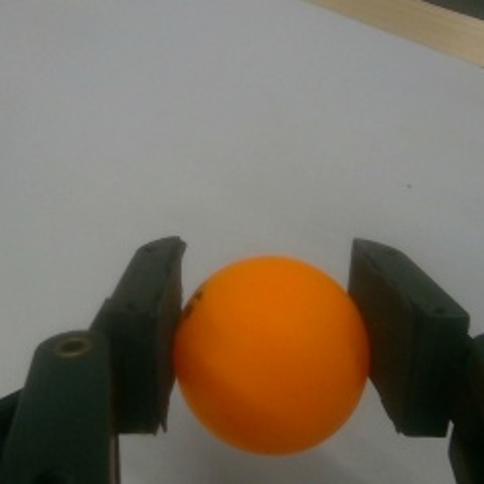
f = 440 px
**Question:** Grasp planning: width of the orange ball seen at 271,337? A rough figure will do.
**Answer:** About 4 cm.

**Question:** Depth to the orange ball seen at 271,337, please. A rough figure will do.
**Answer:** About 8 cm.

